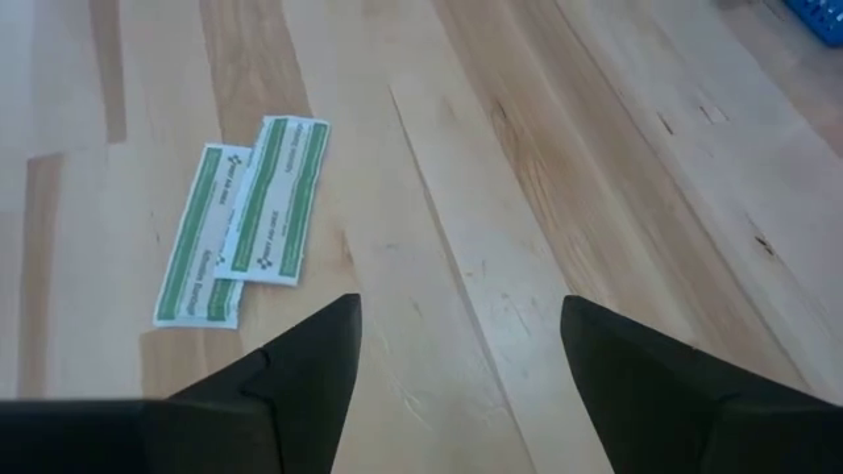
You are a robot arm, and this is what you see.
Query: Would nudging the camera leftward bring the pale-green strip near (200, 199) closer to the middle of the view?
Result: yes
Query: The green-striped white packet near (261, 256) should sit in the middle of the final image. Trimming is not allowed, only adding canvas: which side, right or left?
Result: left
